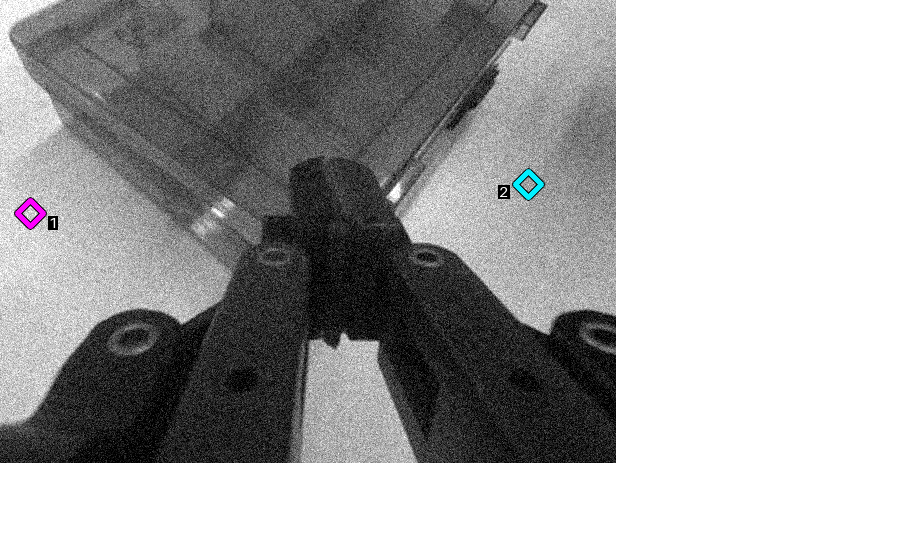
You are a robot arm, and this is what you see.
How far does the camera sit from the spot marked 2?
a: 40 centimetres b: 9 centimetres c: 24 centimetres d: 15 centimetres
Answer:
c
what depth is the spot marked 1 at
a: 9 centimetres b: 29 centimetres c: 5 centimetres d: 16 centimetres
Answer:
d
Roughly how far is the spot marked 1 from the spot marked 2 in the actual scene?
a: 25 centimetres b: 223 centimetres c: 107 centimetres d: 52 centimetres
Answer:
a
